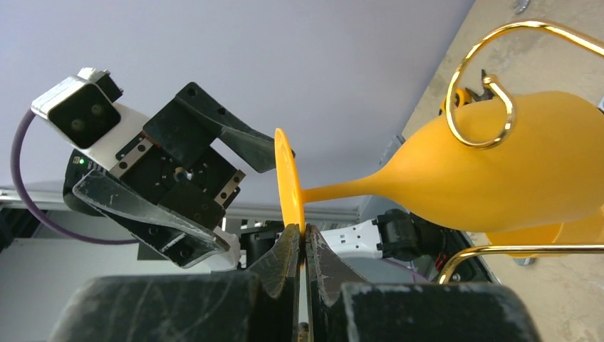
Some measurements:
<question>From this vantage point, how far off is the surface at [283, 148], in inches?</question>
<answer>5.9 in.</answer>
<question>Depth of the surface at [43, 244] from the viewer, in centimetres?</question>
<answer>263.0 cm.</answer>
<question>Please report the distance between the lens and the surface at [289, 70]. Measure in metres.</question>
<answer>0.647 m.</answer>
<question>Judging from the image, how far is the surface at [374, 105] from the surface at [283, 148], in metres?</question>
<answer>0.626 m.</answer>
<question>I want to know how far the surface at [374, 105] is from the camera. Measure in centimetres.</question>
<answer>73.2 cm.</answer>
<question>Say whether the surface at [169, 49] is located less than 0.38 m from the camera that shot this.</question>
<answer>No.</answer>
